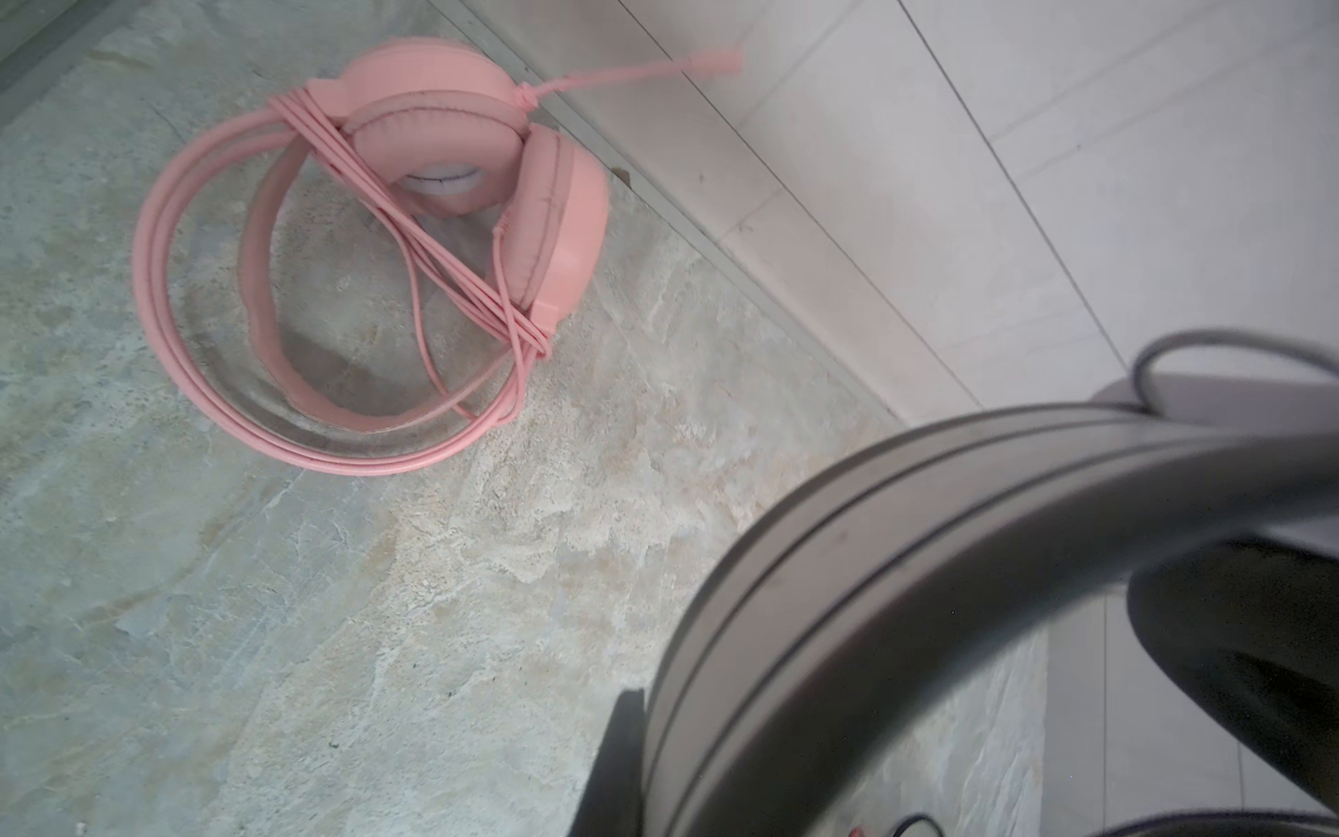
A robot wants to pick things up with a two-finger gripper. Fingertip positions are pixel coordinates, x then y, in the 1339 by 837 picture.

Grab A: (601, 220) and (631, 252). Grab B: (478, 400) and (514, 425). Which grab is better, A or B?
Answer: B

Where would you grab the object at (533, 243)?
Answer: [[386, 290], [441, 236]]

